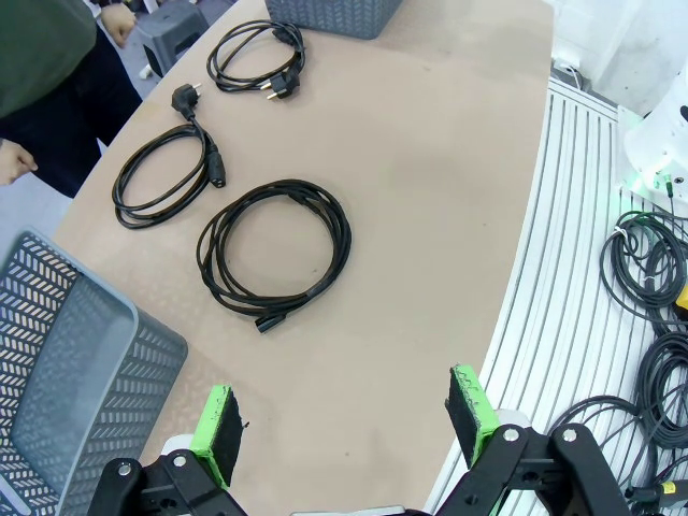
depth of the surface at column 592, row 393: 50.1 centimetres
distance camera to the surface at column 433, row 83: 52.0 centimetres
spatial distance the surface at column 592, row 393 to the surface at column 433, row 83: 53.8 centimetres
